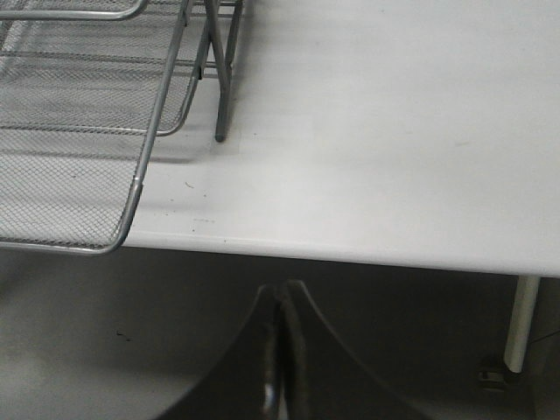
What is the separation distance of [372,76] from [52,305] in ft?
3.459

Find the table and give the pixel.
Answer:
[393,131]

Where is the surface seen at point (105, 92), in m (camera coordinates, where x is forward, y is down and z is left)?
(0.477, -0.118, 0.189)

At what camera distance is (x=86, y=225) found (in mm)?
414

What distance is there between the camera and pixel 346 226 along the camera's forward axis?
0.397 meters

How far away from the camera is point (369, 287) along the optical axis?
105.9 centimetres

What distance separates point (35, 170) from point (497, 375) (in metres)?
0.983

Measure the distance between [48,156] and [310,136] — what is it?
27.3 centimetres

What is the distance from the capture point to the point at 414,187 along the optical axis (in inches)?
16.22

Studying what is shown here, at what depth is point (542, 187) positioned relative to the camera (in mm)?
405

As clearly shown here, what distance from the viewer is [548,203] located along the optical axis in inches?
15.64

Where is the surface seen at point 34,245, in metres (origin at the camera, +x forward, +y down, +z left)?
(0.297, 0.031, 0.166)

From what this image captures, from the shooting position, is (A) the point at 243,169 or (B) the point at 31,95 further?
(B) the point at 31,95

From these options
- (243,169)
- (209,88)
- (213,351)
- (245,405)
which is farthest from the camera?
(213,351)

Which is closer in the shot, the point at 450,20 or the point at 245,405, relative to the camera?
the point at 245,405

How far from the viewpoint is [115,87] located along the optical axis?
48.0 cm

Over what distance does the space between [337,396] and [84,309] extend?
1.215 metres

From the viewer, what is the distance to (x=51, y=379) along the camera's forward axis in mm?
1067
